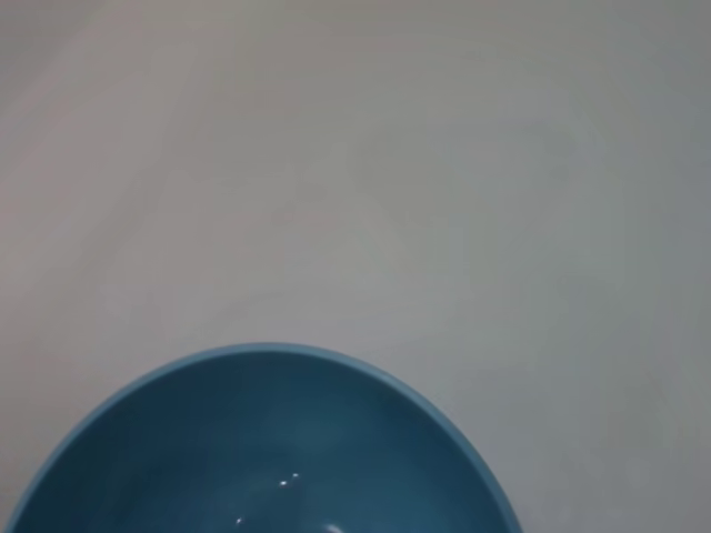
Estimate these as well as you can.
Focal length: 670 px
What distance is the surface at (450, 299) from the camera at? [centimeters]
29.1 centimetres.

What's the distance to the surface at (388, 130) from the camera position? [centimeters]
34.1 centimetres.

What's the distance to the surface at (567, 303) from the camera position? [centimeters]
28.3 centimetres.

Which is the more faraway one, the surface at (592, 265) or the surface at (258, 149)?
The surface at (258, 149).

